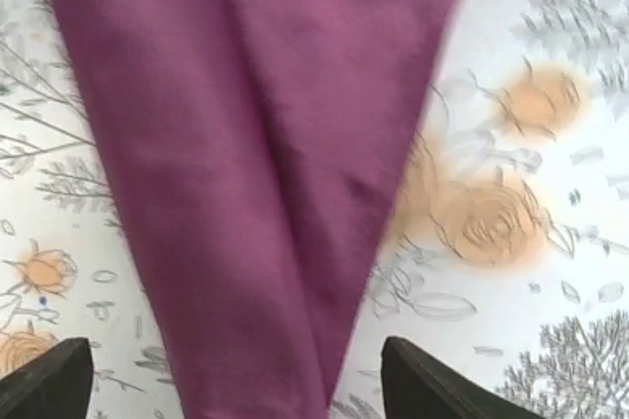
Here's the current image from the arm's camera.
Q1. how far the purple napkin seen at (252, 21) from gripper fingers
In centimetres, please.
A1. I'd put it at 10.6 centimetres.

